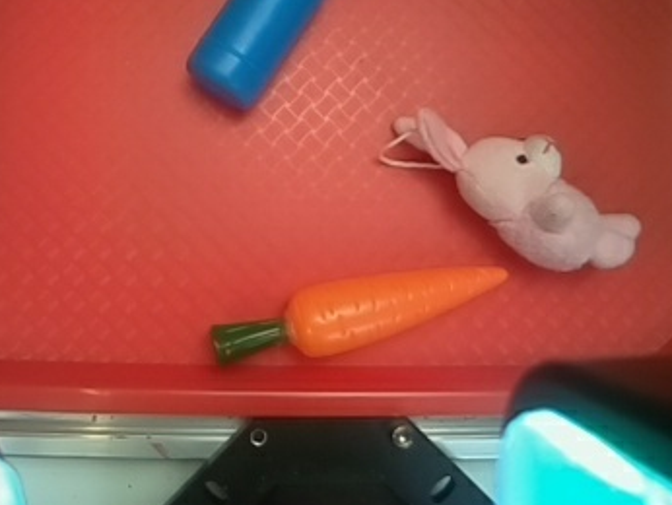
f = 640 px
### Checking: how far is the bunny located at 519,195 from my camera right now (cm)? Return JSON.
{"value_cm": 24.6}

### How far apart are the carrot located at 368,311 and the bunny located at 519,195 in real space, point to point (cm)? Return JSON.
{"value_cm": 7.3}

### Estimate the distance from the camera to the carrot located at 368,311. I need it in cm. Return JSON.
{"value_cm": 25.8}

